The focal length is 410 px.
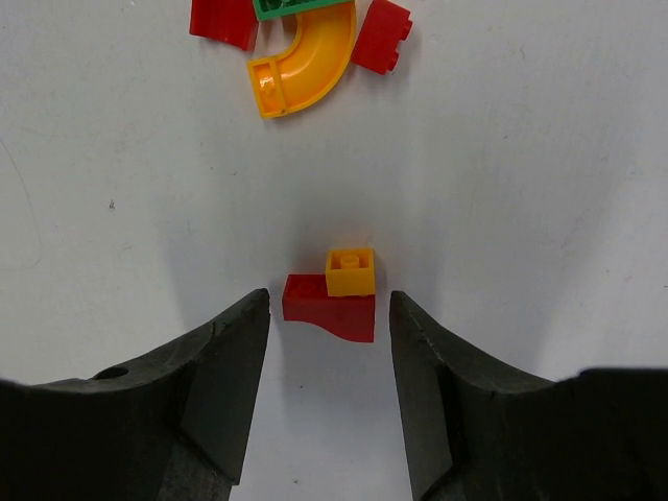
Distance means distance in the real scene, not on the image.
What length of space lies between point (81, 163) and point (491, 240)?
141mm

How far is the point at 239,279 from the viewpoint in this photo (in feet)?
0.505

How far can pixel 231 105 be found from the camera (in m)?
0.125

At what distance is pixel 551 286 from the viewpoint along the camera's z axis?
0.151 meters

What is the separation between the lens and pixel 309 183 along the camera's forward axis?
5.33 inches

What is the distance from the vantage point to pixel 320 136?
0.128 meters

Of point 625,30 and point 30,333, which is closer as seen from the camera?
point 625,30

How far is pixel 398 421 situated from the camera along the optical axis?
0.187 meters

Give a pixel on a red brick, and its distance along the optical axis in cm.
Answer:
(333,314), 14.1 cm

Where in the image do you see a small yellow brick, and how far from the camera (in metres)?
[351,271], 0.133 metres

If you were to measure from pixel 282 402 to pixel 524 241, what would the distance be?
0.404 ft

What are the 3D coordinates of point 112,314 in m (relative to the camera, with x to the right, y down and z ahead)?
(-0.093, 0.027, 0.165)

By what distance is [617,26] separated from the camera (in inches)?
4.37

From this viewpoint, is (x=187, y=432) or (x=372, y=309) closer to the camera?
(x=187, y=432)

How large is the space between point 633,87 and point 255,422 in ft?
0.637

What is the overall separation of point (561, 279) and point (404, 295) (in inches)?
2.39

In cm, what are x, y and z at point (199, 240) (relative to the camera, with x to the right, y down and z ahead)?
(-5.1, -0.3, 14.7)

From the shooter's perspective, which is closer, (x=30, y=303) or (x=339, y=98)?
(x=339, y=98)

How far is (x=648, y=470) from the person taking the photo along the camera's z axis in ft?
0.098
